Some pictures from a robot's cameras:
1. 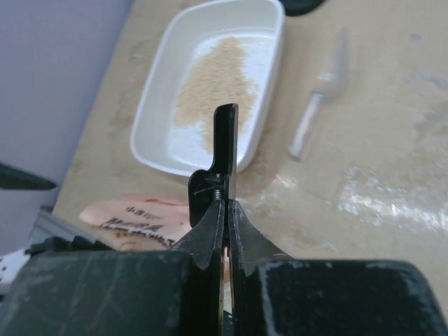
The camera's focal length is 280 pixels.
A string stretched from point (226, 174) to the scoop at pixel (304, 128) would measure 365 millimeters.
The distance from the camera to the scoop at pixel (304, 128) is 486 millimeters.
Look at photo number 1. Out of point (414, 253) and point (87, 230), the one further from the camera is point (87, 230).
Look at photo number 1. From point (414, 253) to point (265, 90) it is 324 millimeters.
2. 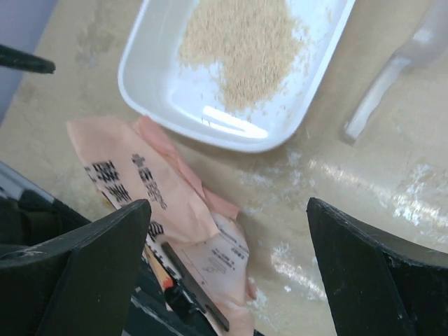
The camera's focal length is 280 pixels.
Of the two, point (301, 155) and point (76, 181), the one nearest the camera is point (301, 155).
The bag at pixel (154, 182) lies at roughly 302 millimeters from the camera.
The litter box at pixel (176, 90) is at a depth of 452 millimeters.
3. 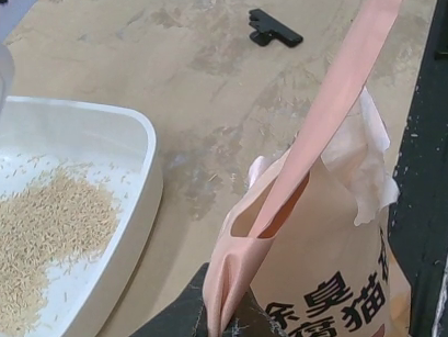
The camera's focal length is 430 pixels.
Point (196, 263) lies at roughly 425 millimeters from the camera.
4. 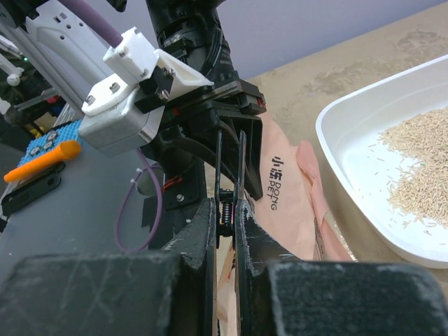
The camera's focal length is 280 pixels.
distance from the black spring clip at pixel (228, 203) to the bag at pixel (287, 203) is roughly 165 millimeters
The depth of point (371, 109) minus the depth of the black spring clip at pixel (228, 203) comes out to 300 millimeters.
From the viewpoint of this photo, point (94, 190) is 613 millimeters away.
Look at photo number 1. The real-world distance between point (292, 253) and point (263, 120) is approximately 229 millimeters.
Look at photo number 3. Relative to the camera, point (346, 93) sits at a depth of 90 millimeters.
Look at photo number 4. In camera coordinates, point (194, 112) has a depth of 191 millimeters.
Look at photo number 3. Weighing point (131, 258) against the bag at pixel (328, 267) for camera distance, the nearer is the bag at pixel (328, 267).
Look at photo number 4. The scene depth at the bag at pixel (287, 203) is 289 millimeters.
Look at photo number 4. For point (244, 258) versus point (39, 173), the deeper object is point (39, 173).
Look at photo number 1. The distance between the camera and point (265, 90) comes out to 454 millimeters.
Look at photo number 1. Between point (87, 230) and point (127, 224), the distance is 357 millimeters.
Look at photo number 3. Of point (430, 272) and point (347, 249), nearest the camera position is point (347, 249).
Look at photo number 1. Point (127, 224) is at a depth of 397 millimeters.
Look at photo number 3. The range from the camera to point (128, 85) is 618 millimeters.
